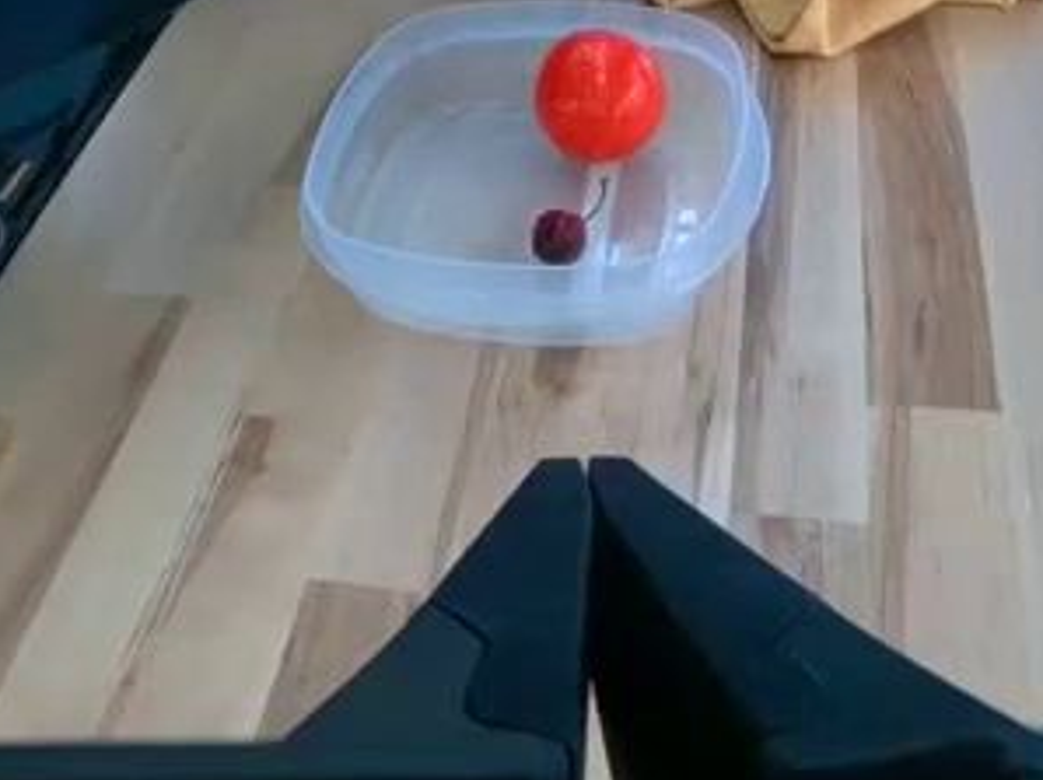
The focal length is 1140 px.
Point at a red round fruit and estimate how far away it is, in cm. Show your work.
Location: (600, 92)
Opposite edges: (600, 29), (600, 159)
Apparent span = 159 - 29 = 130 px
Physical span: about 5.3 cm
Distance = focal length * physical span / apparent span = 1140 * 5.3 / 130 = 46.5 cm
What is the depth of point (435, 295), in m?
0.43
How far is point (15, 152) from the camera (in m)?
0.52
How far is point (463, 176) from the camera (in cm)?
50.6
